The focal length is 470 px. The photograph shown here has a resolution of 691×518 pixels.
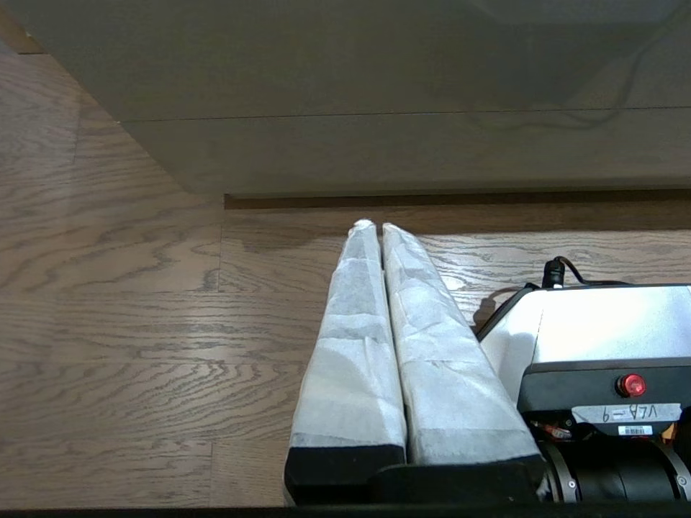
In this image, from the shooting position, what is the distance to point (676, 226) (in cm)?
89.2

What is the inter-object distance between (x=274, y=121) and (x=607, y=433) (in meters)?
0.568

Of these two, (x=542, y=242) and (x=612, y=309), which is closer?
(x=612, y=309)

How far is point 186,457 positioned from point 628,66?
0.858 metres

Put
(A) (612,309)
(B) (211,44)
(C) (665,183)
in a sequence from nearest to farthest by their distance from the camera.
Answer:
(B) (211,44) < (A) (612,309) < (C) (665,183)

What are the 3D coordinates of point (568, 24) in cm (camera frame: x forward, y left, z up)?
(45.0, -21.2, 22.3)

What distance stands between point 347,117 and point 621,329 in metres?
0.437

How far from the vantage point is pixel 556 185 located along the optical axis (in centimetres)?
81.2

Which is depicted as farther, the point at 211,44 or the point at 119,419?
the point at 119,419

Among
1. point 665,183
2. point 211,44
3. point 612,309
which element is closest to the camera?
point 211,44

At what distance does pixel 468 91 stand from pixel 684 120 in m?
0.307

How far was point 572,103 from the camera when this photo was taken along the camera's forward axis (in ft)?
1.875

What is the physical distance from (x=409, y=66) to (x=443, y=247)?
0.443 metres

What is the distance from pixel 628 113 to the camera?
598 millimetres

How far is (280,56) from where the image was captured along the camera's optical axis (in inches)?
19.14

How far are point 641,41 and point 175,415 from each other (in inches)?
33.55

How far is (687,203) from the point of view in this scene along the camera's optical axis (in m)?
0.902

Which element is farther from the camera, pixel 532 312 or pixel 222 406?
pixel 222 406

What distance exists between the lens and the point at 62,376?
2.774 ft

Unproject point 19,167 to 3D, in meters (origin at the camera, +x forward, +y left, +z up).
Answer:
(0.944, 0.661, 0.187)

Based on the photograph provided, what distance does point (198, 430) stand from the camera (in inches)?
32.32

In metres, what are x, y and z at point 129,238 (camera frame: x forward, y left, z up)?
(0.904, 0.416, 0.040)

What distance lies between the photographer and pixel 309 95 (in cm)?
54.6
